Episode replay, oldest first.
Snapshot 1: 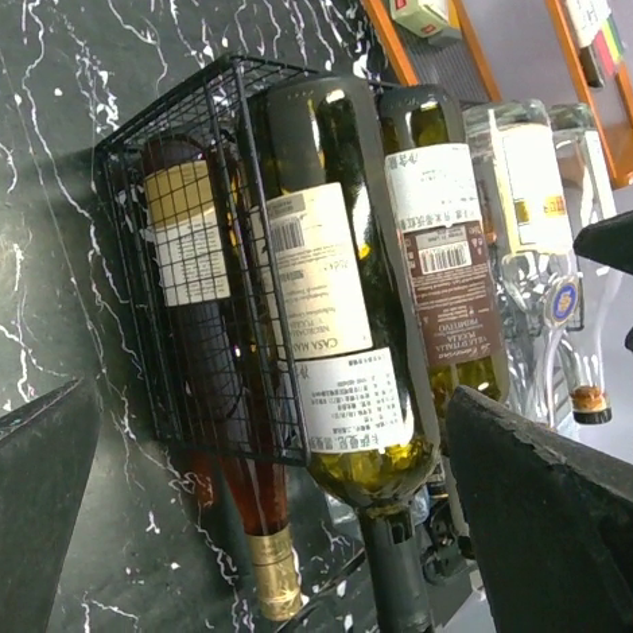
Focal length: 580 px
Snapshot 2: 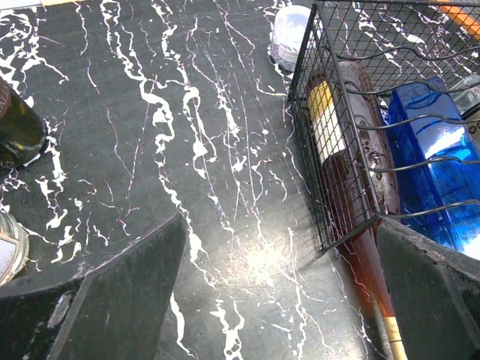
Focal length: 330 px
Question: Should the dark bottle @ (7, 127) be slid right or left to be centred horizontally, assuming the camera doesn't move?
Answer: right

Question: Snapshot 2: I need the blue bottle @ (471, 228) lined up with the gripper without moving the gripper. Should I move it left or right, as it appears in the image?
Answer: left

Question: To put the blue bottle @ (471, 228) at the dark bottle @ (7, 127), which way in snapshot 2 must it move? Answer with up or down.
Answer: up

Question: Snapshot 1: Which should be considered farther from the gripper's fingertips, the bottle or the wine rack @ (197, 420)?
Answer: wine rack

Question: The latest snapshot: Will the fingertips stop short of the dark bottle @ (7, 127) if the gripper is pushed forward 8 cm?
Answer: yes

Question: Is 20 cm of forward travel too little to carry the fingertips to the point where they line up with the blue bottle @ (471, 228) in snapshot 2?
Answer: no

